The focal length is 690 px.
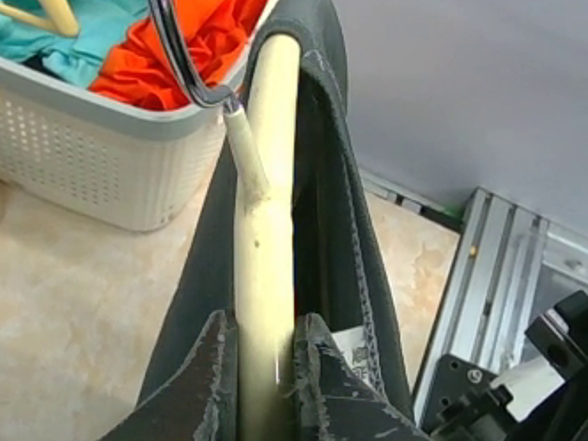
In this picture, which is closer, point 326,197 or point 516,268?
point 326,197

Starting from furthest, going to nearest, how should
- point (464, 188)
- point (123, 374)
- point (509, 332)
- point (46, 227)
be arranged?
1. point (464, 188)
2. point (509, 332)
3. point (46, 227)
4. point (123, 374)

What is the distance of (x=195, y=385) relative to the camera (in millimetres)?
102

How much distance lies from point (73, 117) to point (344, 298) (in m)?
0.42

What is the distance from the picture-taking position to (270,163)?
0.15m

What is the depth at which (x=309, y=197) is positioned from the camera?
0.617 feet

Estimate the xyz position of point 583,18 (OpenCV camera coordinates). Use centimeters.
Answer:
(25.1, -17.5, 61.3)

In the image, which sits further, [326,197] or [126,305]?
[126,305]

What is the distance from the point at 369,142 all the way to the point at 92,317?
0.38 meters

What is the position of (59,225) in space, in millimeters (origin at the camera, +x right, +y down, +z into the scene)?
(-227, 5, 659)

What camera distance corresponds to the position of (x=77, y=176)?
0.60m

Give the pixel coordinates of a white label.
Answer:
[351, 346]

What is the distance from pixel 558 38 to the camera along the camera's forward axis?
636 mm

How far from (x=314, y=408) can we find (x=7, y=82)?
1.601 feet

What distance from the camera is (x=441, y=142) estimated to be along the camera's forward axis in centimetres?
77.8

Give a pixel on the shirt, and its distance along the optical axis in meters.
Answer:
(330, 170), 0.188 meters

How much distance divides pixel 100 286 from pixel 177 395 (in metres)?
0.57

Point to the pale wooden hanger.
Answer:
[266, 225]

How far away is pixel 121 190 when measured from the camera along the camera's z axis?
0.60 meters

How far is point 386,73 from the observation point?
0.73 meters
